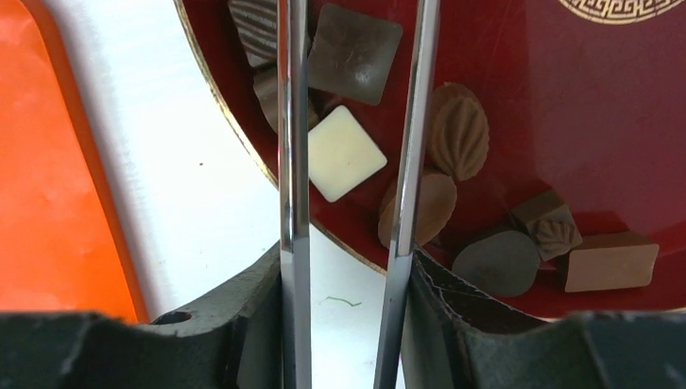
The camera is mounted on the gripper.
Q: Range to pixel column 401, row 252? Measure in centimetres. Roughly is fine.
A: 10 centimetres or so.
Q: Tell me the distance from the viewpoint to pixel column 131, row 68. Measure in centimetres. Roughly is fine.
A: 16 centimetres.
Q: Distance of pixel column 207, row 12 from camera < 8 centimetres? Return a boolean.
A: false
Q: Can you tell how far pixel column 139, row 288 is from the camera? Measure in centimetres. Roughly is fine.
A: Around 20 centimetres.
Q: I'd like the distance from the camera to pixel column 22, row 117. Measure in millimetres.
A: Somewhere near 163 millimetres.
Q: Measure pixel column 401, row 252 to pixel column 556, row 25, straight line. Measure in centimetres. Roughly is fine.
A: Around 10 centimetres, point to point.
